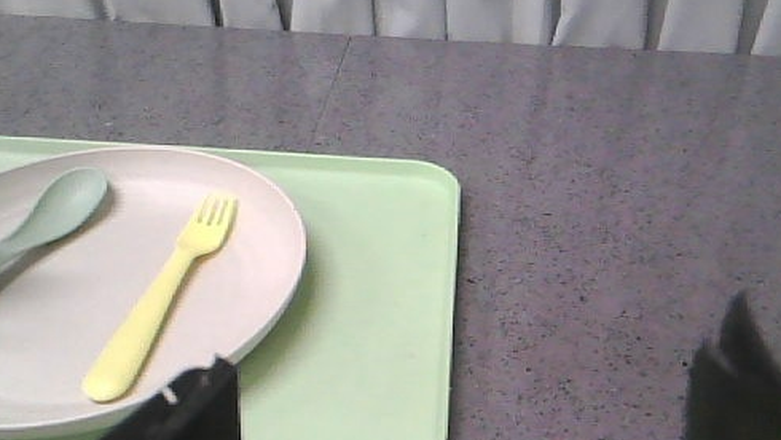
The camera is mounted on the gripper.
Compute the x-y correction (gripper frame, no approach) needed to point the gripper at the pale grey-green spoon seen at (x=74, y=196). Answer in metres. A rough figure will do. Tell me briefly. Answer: Shift 0.23 metres left and 0.09 metres down.
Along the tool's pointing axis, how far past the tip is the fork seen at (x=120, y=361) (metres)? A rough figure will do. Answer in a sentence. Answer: In the gripper's forward direction, the gap from the tips to the fork seen at (x=120, y=361) measures 0.24 metres.
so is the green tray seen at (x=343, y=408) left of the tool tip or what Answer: yep
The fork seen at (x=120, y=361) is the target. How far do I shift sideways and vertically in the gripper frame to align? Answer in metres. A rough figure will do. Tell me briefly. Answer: The gripper should go 0.16 metres left and 0.14 metres down.
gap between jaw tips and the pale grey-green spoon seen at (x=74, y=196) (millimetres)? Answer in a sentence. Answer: The Euclidean distance from the gripper fingertips to the pale grey-green spoon seen at (x=74, y=196) is 431 millimetres.
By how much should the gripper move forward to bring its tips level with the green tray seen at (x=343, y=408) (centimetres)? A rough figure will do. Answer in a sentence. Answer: Projected onto the approach axis, the distance from the fingertips to the green tray seen at (x=343, y=408) comes to 22 centimetres.
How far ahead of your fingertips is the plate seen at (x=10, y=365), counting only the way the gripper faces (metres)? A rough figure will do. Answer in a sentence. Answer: In the gripper's forward direction, the gap from the tips to the plate seen at (x=10, y=365) measures 0.24 metres.
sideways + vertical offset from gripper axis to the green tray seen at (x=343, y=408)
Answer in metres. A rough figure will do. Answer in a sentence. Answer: It's 0.05 metres left and 0.15 metres down in the gripper's frame.
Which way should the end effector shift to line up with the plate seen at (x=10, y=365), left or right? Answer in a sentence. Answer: The side of the gripper that the plate seen at (x=10, y=365) is on is the left.
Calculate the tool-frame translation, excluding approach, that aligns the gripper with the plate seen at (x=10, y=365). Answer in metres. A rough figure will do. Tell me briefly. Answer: Shift 0.22 metres left and 0.14 metres down.
